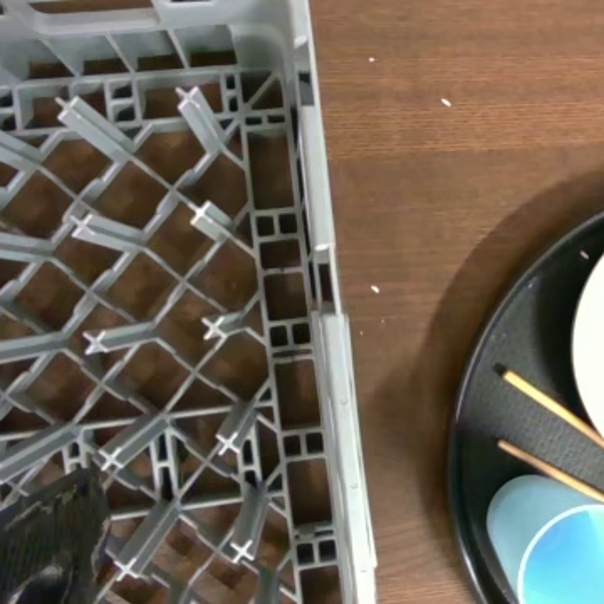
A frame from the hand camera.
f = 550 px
1. Which way should a virtual pan shift the view, right or left, so that the blue cup drifts toward the edge?
left
2. Relative to the blue cup, which way, right or left in the camera view, is the gripper's sideways misalignment?
left
